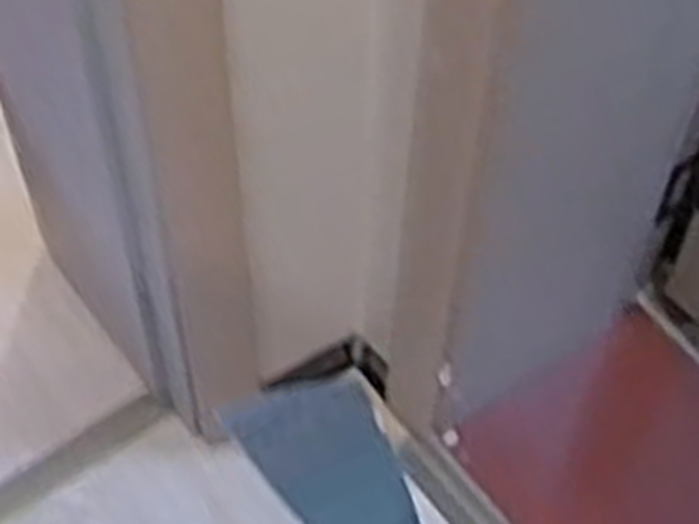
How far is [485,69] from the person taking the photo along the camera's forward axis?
3.513 ft

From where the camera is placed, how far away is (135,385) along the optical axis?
1.611m

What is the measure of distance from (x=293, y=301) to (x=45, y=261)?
0.316 metres

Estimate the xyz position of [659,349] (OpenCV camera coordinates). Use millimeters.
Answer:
(339, 98, 1640)

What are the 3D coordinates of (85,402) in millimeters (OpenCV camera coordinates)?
(-294, 156, 1612)

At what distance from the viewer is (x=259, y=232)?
62.07 inches

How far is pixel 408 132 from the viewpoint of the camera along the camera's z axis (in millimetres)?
1226

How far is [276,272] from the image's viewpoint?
1.591m

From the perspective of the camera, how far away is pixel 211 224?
122.9 cm

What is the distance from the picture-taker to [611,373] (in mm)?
1660

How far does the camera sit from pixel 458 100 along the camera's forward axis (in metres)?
1.120

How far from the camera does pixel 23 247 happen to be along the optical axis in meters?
1.720

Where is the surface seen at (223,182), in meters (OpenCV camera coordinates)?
(-0.104, -0.064, 1.206)
